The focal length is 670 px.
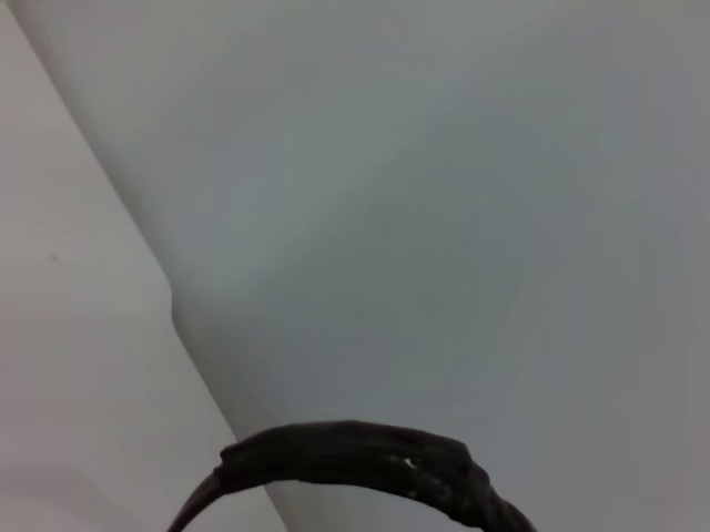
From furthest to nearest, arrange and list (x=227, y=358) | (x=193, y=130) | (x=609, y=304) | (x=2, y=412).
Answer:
(x=193, y=130)
(x=227, y=358)
(x=609, y=304)
(x=2, y=412)

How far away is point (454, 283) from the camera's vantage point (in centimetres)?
39.7

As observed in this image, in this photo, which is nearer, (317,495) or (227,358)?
(317,495)

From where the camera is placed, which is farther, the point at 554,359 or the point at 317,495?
the point at 317,495

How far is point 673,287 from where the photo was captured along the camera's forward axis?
34.1 centimetres

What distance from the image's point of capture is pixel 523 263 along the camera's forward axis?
0.379 meters

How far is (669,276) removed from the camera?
0.343 meters

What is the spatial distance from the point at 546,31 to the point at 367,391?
9.43 inches

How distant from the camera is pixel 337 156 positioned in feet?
1.480

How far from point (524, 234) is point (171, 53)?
0.328 meters

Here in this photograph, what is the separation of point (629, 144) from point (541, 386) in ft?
0.455

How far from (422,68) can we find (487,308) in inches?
6.41

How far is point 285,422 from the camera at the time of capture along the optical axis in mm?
432

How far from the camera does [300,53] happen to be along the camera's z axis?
48.1cm

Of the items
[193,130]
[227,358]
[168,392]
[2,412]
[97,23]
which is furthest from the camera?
[97,23]

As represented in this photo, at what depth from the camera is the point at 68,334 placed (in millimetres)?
375

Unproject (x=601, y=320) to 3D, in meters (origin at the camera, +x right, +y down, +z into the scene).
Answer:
(0.125, 0.028, 0.354)

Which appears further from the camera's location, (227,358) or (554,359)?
(227,358)

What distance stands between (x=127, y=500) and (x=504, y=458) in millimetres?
193

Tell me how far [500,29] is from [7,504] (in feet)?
1.181

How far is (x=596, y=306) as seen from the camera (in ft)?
1.169

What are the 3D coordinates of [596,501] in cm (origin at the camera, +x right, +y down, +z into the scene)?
(11.6, 11.7, 33.8)

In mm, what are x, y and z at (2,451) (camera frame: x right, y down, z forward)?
(-155, 79, 291)
